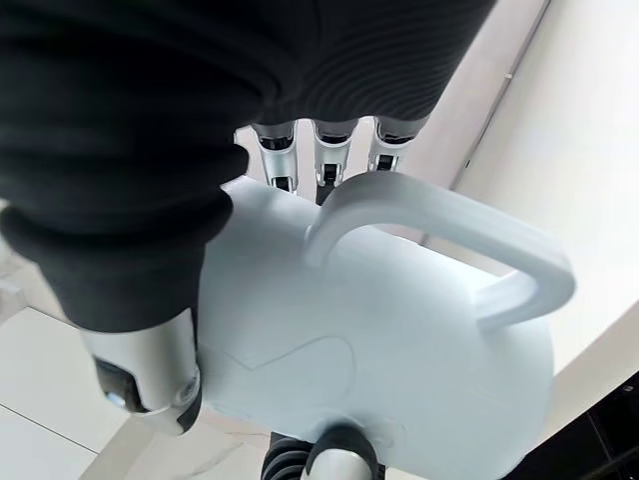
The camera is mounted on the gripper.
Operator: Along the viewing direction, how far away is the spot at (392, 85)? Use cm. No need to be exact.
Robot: I'd estimate 8 cm.
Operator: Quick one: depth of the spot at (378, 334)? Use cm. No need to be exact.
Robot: I'd say 11 cm.
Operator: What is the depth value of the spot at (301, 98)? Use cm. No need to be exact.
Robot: Depth: 8 cm.
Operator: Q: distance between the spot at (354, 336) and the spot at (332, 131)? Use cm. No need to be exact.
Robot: About 9 cm, straight-line.
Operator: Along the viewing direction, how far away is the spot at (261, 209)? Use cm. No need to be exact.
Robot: 11 cm or so.
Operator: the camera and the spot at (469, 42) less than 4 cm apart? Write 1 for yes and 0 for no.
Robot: 0
